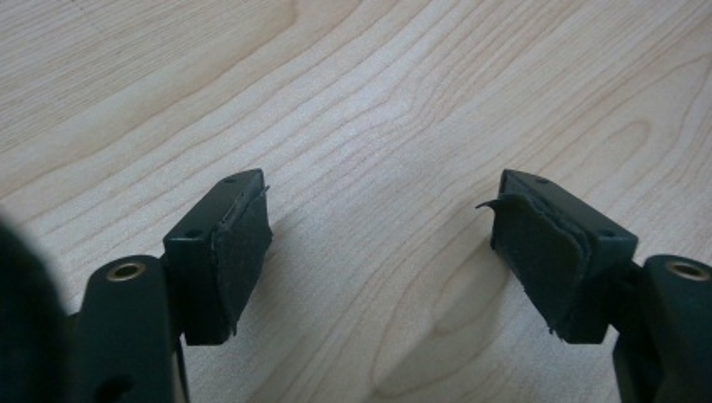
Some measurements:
(1) The spot at (405, 39) vs the spot at (600, 284): how much deeper into the scene is the first (inches)?
Solution: ~3.1 inches.
(2) How far from the spot at (205, 308) is the spot at (34, 62) (inches)?
Solution: ~5.5 inches.
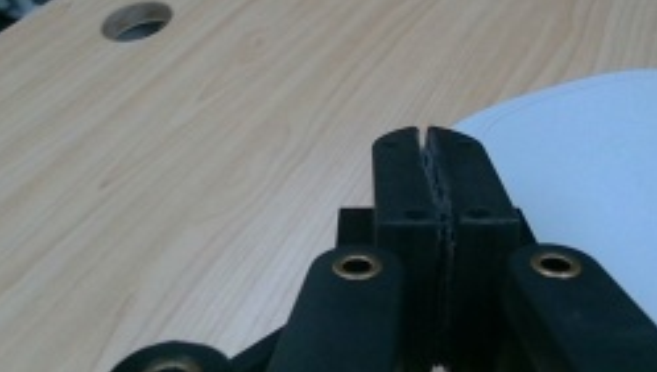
(3) The spot at (312, 88) vs the spot at (447, 254): how much deeper into the scene is the first (inches)?
Solution: ~10.1 inches.
(4) How far from the spot at (447, 254) is the spot at (172, 230) (inches)?
Solution: ~8.6 inches.
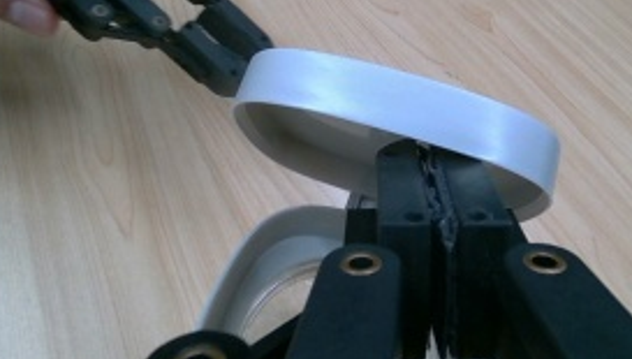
(5) The spot at (582, 3) vs the spot at (267, 70): how much deeper into the scene is the first (inches)?
Solution: ~12.2 inches.
(6) How far from the spot at (267, 70) is the spot at (582, 3) (inches)?
Solution: ~16.5 inches.
